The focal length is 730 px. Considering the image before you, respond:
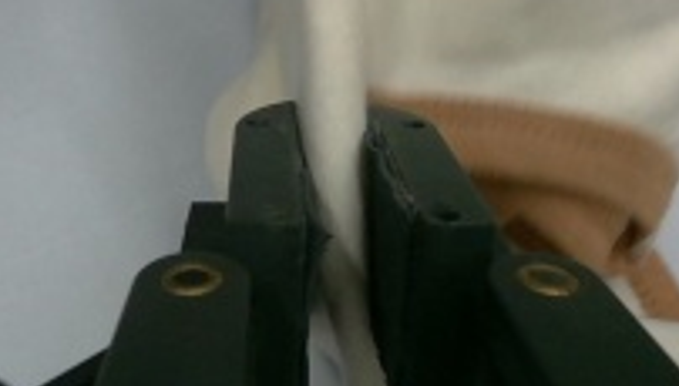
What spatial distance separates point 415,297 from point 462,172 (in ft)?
0.050

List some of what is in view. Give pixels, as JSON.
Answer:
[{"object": "tan ribbed band", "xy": [566, 149]}]

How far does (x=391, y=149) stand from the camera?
0.087m

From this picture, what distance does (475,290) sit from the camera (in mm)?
75

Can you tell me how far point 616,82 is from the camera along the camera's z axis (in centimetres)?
10.3

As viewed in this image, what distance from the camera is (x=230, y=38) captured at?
0.169 m

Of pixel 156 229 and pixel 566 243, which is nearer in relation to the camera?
pixel 566 243

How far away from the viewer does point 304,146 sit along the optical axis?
3.70 inches

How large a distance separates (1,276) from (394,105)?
0.089 m

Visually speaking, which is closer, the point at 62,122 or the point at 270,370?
the point at 270,370

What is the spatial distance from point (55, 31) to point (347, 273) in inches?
4.31

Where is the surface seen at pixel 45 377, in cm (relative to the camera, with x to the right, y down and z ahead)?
(-5.6, 3.5, 13.8)

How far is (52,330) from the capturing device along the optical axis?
0.463 feet

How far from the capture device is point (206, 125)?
15.7 cm

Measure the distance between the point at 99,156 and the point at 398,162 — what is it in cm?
9.2

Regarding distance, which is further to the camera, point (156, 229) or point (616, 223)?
point (156, 229)

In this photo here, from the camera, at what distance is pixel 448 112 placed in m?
0.103

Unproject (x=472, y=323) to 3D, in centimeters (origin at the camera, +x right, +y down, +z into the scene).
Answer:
(1.3, 1.3, 7.6)
